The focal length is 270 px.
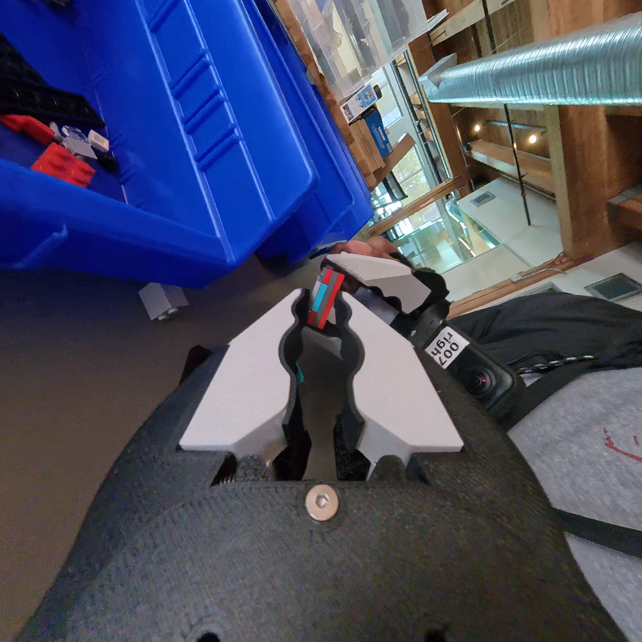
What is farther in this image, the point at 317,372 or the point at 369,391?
the point at 317,372

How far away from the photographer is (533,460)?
0.21 m

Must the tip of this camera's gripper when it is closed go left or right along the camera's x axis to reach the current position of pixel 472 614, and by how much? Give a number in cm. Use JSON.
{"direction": "right", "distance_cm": 2.1}

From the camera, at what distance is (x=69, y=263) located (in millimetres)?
83

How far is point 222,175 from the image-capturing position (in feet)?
0.42

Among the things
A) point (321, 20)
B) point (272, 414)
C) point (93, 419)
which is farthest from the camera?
point (321, 20)

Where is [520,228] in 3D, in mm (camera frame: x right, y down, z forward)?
(3261, -1506, 4404)

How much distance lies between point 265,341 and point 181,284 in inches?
2.21

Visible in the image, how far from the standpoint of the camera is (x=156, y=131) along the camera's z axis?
0.470ft

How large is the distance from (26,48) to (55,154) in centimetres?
7.8

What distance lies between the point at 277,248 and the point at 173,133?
0.373 feet

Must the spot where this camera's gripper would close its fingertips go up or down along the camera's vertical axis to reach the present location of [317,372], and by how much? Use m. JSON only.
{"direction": "down", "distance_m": 0.066}

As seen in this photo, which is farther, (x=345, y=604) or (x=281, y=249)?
(x=281, y=249)

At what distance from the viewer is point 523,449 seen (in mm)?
217

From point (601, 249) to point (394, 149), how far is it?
12.126 ft

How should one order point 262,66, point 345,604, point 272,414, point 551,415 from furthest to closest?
point 551,415, point 262,66, point 272,414, point 345,604

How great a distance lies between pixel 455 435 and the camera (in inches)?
2.59

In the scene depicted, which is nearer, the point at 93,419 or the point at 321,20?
the point at 93,419

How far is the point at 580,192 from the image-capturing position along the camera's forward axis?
122.09 inches

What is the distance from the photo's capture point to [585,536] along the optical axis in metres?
0.16

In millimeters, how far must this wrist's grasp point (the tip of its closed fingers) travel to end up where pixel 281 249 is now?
106

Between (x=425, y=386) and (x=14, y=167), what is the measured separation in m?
0.12

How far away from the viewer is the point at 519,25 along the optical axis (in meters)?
3.29

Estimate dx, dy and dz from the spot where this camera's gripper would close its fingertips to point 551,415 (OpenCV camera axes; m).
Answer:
(0.194, 0.095, 0.075)

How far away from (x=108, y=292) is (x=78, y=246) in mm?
52

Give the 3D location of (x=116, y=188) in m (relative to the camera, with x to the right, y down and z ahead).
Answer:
(-0.111, -0.073, 0.147)

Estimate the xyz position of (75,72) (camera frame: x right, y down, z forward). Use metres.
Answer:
(-0.143, -0.145, 0.157)
